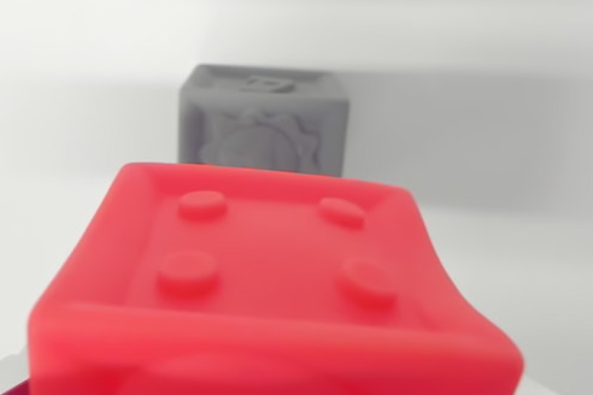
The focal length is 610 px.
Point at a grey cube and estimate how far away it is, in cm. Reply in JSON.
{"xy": [264, 118], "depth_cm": 19.3}
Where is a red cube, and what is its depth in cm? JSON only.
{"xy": [240, 307], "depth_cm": 7.1}
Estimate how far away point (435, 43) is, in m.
0.23
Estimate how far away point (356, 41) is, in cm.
23.5
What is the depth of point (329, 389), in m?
0.07
